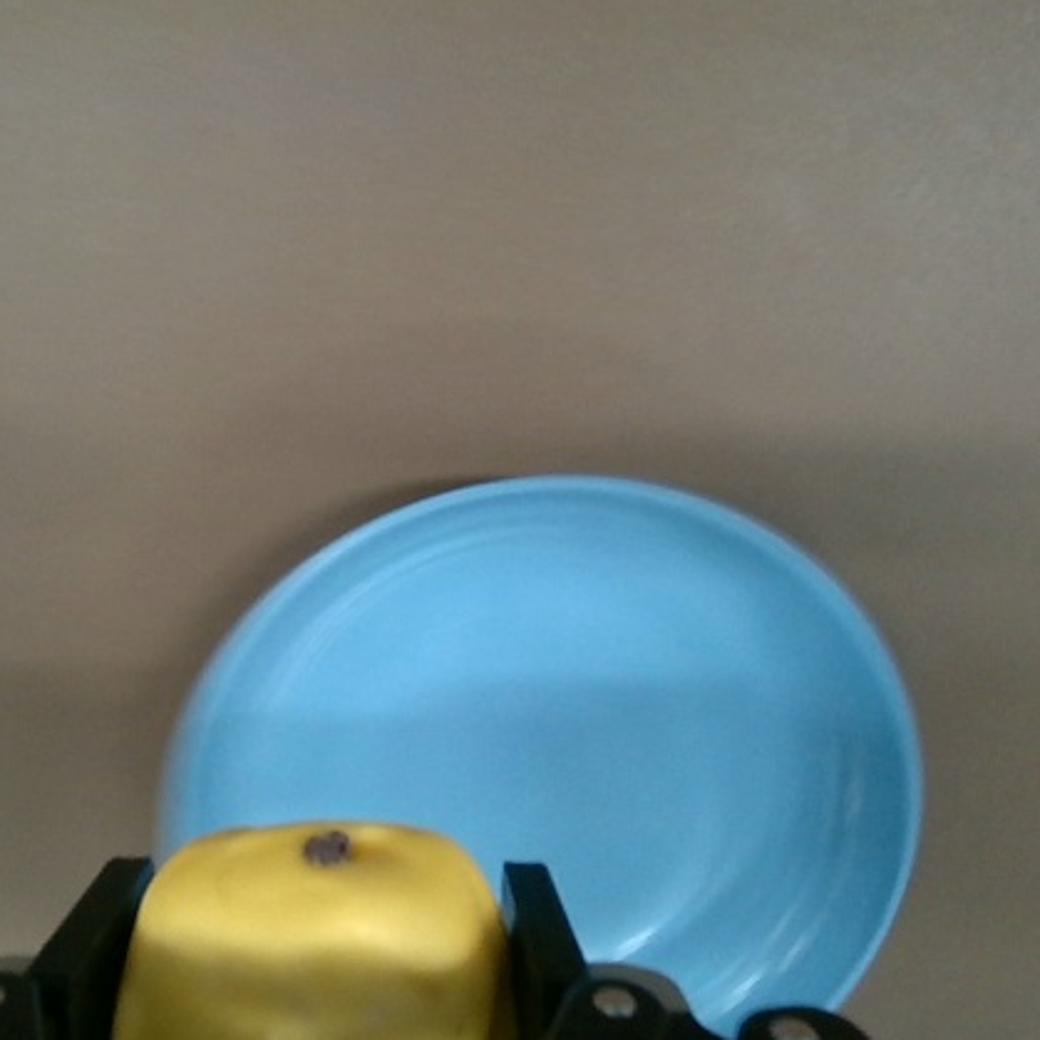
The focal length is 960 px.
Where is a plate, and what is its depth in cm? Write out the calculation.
Location: (596, 678)
Edge pixels: (246, 618), (918, 830)
Size in the image = sqrt((918 - 246)**2 + (830 - 618)**2) = 705 px
Physical size ~ 19.2 cm
Distance from the camera = focal length * physical size / size in the image = 960 * 19.2 / 705 = 26.1 cm
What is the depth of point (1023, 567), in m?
0.27
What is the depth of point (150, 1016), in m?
0.12
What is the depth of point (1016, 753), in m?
0.28
